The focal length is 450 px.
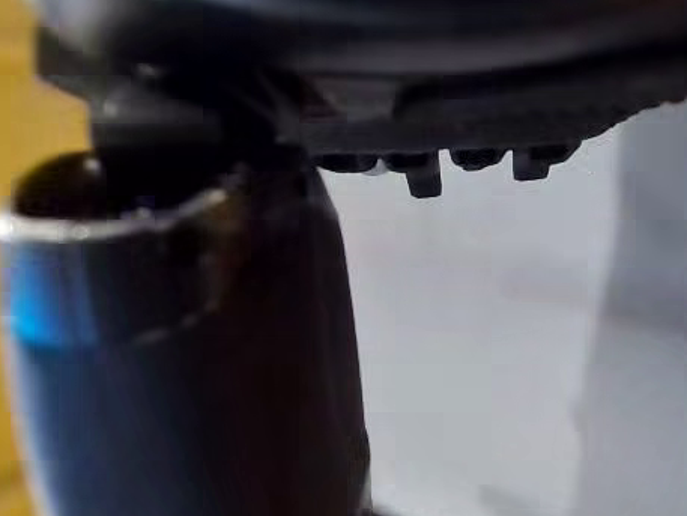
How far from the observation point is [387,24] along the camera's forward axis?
0.158 feet

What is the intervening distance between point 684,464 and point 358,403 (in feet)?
0.594

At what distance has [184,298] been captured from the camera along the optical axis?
4.5cm

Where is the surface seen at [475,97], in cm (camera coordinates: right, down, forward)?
(1.7, -2.1, 5.7)

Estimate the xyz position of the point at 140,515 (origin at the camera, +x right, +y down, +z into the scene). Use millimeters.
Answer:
(-19, 25, 47)

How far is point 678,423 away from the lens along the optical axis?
6.68 inches

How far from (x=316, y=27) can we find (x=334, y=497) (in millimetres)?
57

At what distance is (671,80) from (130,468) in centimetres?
7.4

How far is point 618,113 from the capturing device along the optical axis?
0.057 meters

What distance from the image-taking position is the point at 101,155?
1.94 inches

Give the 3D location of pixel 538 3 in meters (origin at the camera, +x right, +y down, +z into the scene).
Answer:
(0.020, -0.026, 0.044)

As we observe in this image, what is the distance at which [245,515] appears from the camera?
0.166 ft

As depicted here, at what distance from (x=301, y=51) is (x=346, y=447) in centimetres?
5.0

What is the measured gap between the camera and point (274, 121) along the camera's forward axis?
5.7 cm

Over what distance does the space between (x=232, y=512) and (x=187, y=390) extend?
1.5 centimetres

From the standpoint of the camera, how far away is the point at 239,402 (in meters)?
0.049

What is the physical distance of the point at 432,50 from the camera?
50 mm

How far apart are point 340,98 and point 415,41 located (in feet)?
0.043
